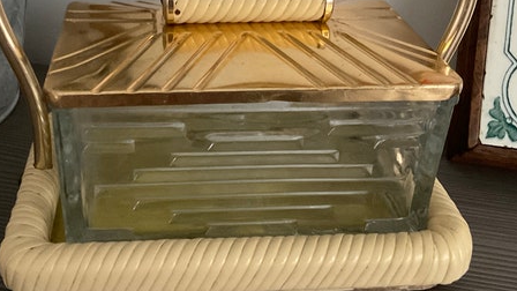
What depth would a depth sensor at the camera report for the woven rattan tray?
Answer:
Roughly 36.5 centimeters.
distance camera the glass box
Answer:
Roughly 37.4 centimeters.
Give the true size of the glass box along its longest axis.
Answer:
Roughly 13.6 centimeters.
How big is the gold lid at (242, 58) along its longest side?
Answer:
Roughly 13.9 centimeters.
